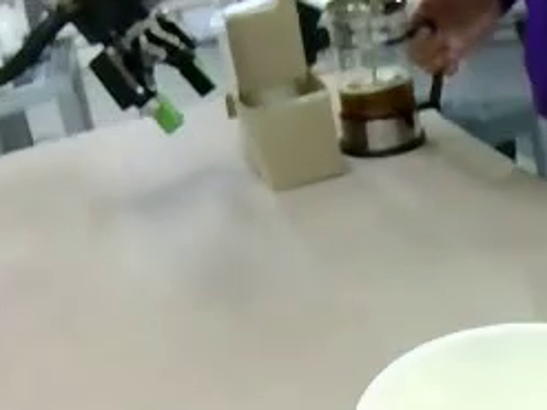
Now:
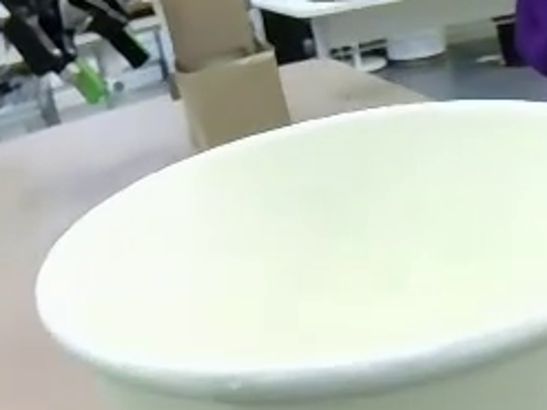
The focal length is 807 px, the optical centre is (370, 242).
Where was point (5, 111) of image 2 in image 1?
[37, 85]
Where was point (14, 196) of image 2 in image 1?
[86, 204]
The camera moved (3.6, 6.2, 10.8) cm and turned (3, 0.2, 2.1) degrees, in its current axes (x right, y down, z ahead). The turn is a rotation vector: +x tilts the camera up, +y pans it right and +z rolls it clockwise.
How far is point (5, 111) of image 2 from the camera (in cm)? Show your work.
Match in image 1: (37, 85)
Lens distortion: too large to triangulate
Depth ≈ 216.2 cm
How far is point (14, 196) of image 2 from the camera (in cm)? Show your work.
Match in image 1: (86, 204)
Lens distortion: too large to triangulate
Depth ≈ 76.3 cm
